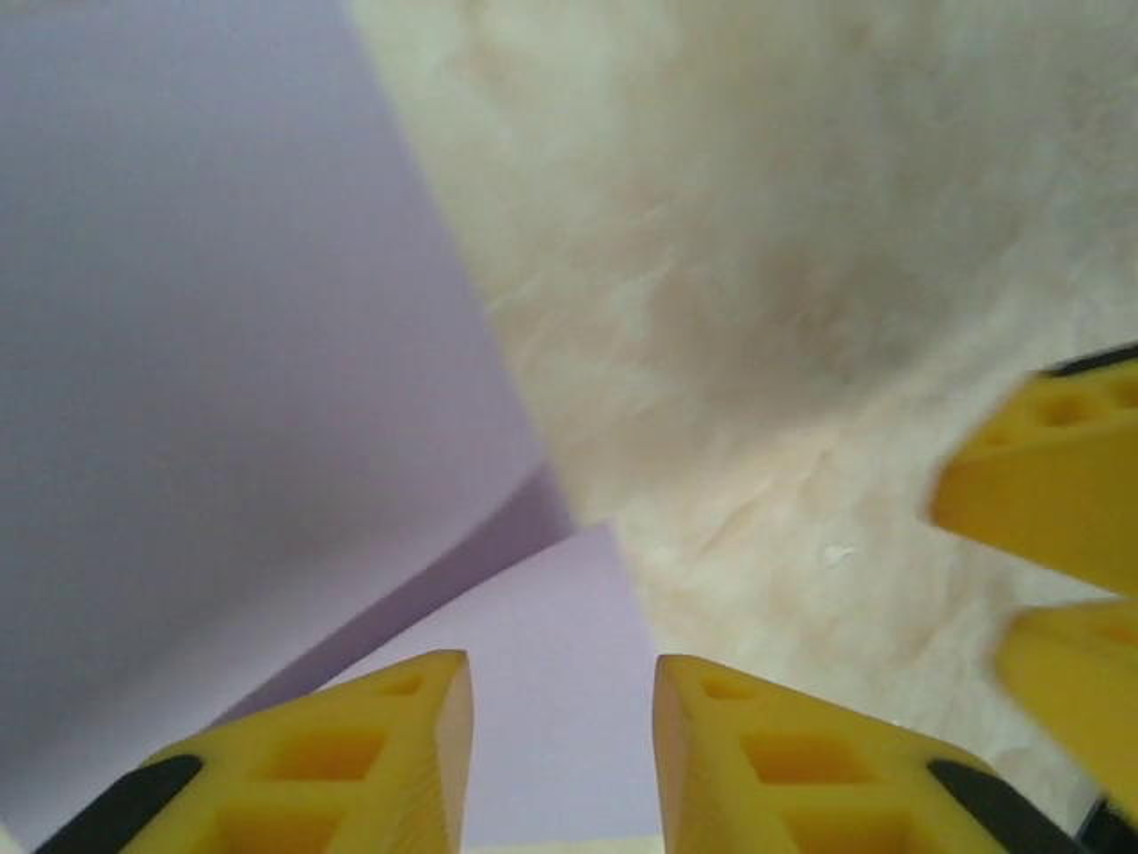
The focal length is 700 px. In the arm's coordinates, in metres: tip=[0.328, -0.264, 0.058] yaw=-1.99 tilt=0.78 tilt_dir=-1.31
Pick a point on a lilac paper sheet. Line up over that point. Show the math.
Lilac paper sheet: at (555, 639)
Spot straight below the gripper: (418, 620)
Offset right in the image: about 0.032 m
Offset up in the image: about -0.009 m
Image right, in the arm's axes = (cos(yaw), sin(yaw)) = (cos(-1.99), sin(-1.99)) = (-0.407, -0.913)
Image up, in the arm's axes = (-sin(yaw), cos(yaw)) = (0.913, -0.407)
Move = offset right * image right + offset up * image up = 0.032 * (-0.407, -0.913) + (-0.009) * (0.913, -0.407) = (-0.021, -0.026) m
New position = tip + move = (0.328, -0.264) + (-0.021, -0.026) = (0.307, -0.290) m
Length of the move = sqrt((-0.021)^2 + (-0.026)^2) = 0.033 m
Already lined up (within 0.02 m)? 0.033 >= 0.02, so no
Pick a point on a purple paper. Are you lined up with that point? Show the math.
Purple paper: at (271, 449)
Spot straight below the gripper: (418, 620)
Offset right in the image: about -0.026 m
Offset up in the image: about 0.031 m
Image right, in the arm's axes = (cos(yaw), sin(yaw)) = (cos(-1.99), sin(-1.99)) = (-0.407, -0.913)
Image up, in the arm's axes = (-sin(yaw), cos(yaw)) = (0.913, -0.407)
Move = offset right * image right + offset up * image up = -0.026 * (-0.407, -0.913) + 0.031 * (0.913, -0.407) = (0.039, 0.011) m
New position = tip + move = (0.328, -0.264) + (0.039, 0.011) = (0.367, -0.253) m
Length of the move = sqrt(0.039^2 + 0.011^2) = 0.041 m
Lined up (within 0.02 m)? 0.041 >= 0.02, so no
